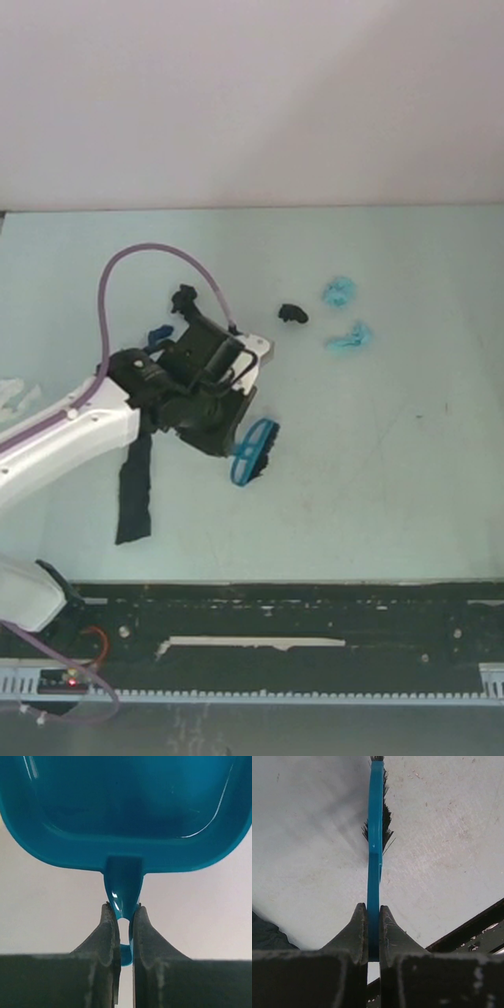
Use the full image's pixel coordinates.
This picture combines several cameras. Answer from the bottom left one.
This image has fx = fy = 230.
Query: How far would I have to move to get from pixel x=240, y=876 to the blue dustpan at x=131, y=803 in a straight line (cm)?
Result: The distance is about 16.5 cm.
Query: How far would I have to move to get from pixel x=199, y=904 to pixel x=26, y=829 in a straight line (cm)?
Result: The distance is about 19.4 cm.
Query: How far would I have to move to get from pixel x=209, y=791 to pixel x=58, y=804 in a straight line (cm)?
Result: The distance is about 8.5 cm.
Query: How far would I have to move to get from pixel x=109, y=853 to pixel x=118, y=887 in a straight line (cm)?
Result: The distance is about 1.9 cm.
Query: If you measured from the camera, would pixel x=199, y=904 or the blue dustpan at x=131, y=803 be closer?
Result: Looks like the blue dustpan at x=131, y=803.
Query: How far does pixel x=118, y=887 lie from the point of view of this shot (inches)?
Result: Estimated at 4.8 in.
